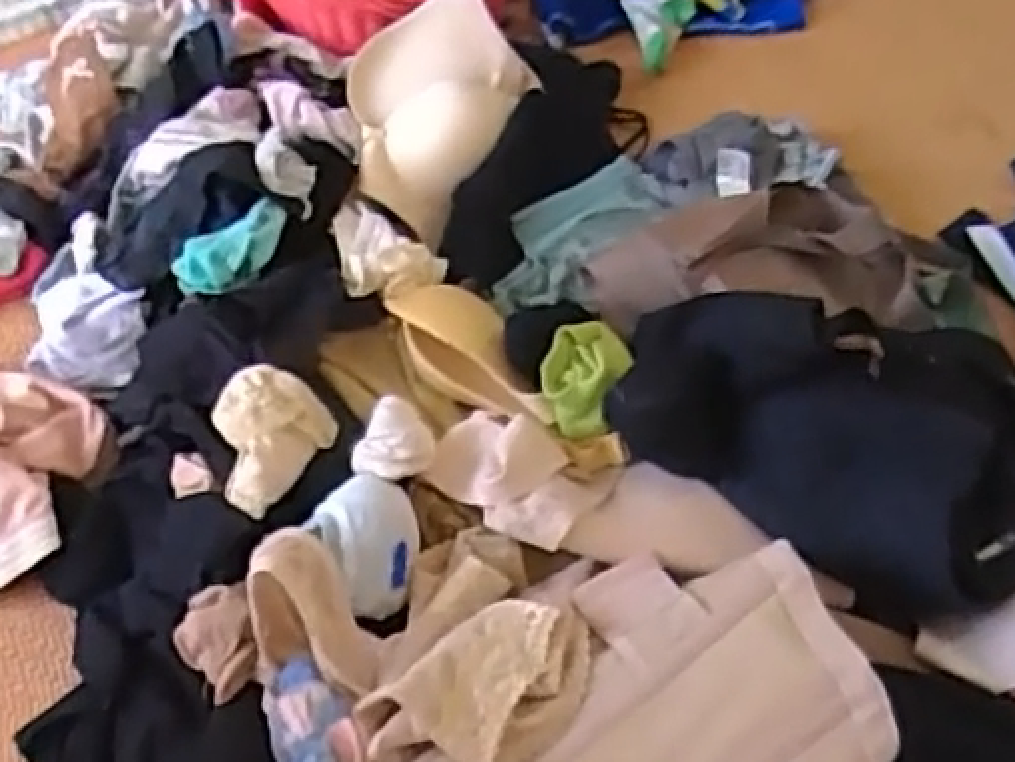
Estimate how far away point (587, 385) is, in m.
0.742
